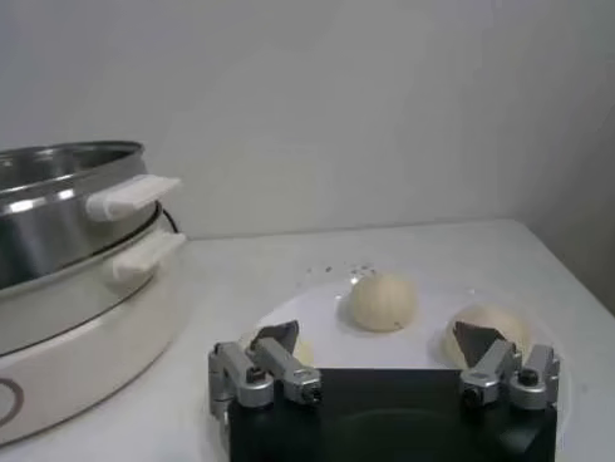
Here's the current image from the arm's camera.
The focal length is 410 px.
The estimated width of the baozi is 3.1 in.
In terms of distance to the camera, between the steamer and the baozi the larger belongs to the baozi.
